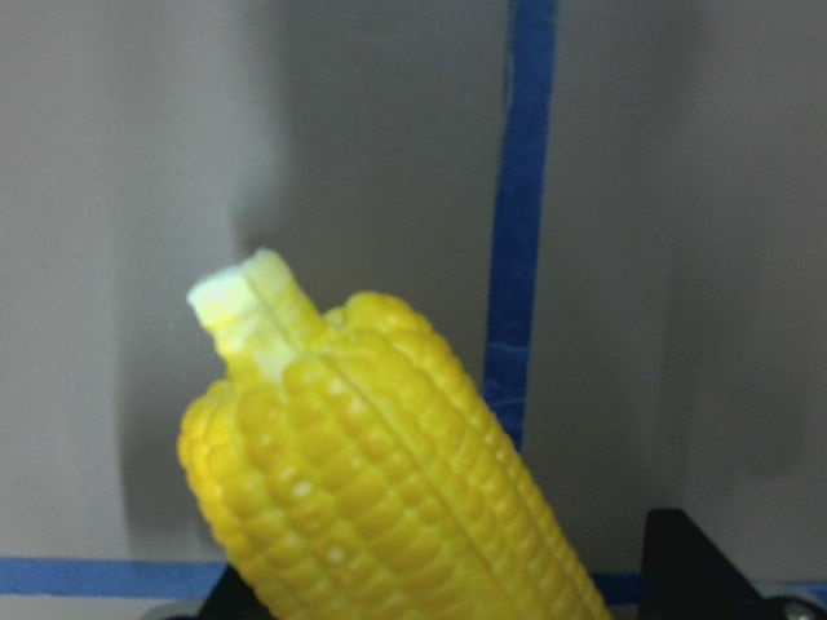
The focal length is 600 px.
required lateral move for the corn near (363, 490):
Left
